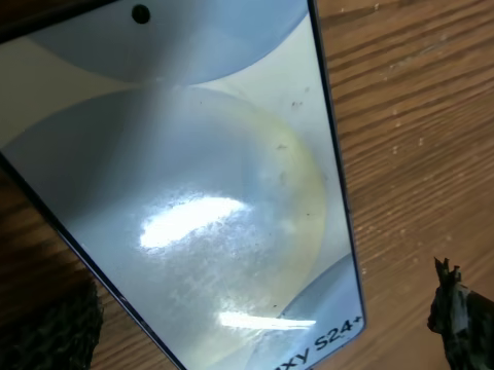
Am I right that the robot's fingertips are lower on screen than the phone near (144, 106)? yes
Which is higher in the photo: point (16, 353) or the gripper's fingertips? the gripper's fingertips
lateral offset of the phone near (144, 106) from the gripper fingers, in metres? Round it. left 0.02
